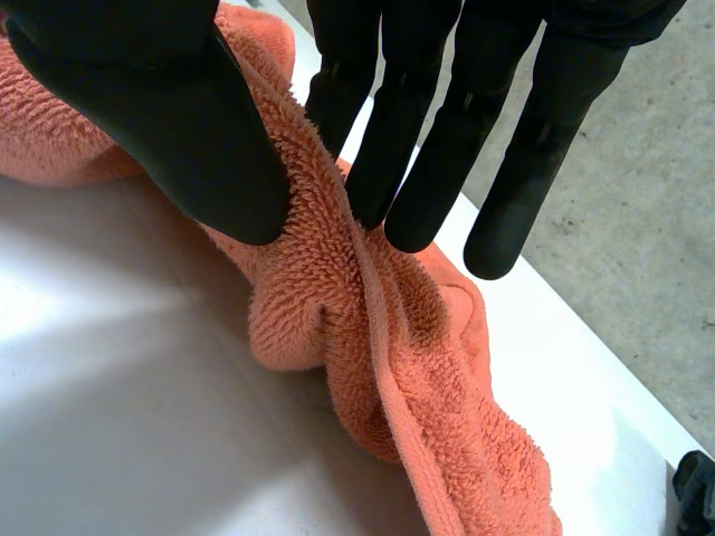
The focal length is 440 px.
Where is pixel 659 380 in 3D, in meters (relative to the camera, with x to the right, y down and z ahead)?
(0.394, 0.149, 0.561)

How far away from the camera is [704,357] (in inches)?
20.91

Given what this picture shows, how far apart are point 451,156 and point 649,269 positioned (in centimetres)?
54.5

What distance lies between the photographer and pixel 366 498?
173 millimetres

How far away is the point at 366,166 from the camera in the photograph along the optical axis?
13.4 centimetres

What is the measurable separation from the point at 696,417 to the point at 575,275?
0.22 meters

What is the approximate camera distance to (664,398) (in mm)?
561

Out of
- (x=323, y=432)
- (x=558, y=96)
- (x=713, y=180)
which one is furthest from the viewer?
(x=713, y=180)

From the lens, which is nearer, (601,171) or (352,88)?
(352,88)

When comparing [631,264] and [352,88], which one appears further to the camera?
[631,264]

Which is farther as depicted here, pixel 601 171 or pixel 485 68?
pixel 601 171

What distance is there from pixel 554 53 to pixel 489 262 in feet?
0.18

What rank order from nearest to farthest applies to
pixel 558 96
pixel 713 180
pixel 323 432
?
pixel 558 96 < pixel 323 432 < pixel 713 180

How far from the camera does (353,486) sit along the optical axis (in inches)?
6.84

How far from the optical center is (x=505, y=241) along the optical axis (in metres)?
0.12

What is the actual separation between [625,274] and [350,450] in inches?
20.64

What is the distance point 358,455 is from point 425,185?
4.59 inches

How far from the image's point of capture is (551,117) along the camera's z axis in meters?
0.12

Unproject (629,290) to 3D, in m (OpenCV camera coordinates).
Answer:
(0.357, 0.034, 0.565)

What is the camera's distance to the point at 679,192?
518 mm

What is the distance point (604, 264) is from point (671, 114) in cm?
19.2

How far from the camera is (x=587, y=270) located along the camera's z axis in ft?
1.93

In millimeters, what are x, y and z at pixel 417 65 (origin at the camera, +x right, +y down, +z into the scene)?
(18, -56, 124)
